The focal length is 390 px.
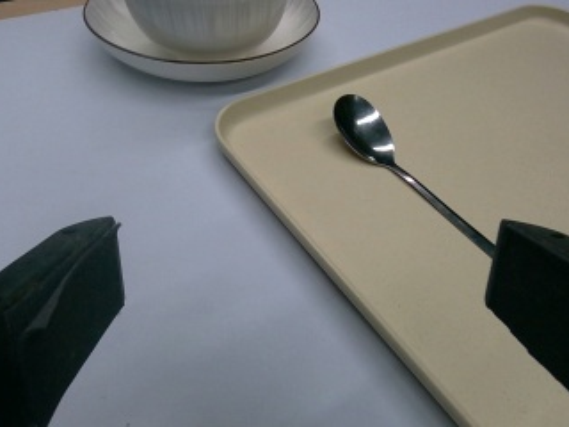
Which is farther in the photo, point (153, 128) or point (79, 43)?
point (79, 43)

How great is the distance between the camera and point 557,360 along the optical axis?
7.7 centimetres

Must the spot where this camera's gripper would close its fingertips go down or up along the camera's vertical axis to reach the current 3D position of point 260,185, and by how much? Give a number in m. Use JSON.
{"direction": "up", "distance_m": 0.022}

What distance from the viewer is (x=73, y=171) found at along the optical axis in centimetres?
22.0

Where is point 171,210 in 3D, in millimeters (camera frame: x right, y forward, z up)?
(-62, 207, 1)

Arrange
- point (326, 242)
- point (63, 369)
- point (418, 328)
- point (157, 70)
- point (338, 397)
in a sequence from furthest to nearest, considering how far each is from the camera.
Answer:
point (157, 70), point (326, 242), point (418, 328), point (338, 397), point (63, 369)

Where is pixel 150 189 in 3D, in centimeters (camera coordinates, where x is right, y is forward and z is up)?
(-7.7, 21.7, 1.4)

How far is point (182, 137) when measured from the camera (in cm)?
24.6

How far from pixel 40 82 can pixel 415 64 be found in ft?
0.952

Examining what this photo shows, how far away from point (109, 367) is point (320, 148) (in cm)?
16.7

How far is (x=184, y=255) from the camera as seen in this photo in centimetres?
19.0

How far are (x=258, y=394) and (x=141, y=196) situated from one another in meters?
0.123

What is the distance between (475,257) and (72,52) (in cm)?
32.5

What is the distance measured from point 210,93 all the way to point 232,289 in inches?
6.32

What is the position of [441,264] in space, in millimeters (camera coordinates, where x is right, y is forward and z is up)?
(78, 196, -25)

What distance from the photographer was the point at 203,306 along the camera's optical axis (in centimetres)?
17.3

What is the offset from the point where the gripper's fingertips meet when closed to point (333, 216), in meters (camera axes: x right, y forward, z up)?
(0.022, 0.096, 0.006)

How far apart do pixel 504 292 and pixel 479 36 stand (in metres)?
0.348

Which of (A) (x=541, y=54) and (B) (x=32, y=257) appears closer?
(B) (x=32, y=257)

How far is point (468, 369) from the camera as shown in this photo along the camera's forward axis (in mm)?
164

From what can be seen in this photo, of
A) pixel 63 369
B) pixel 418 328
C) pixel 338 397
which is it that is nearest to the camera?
pixel 63 369

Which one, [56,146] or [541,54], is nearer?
[56,146]

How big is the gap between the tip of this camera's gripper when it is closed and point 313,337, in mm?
72

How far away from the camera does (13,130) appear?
23.8 cm

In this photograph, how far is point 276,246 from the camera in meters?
0.198

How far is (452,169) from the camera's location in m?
0.242

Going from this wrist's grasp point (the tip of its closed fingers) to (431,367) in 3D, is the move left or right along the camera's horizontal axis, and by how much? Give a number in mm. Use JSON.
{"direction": "right", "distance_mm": 56}
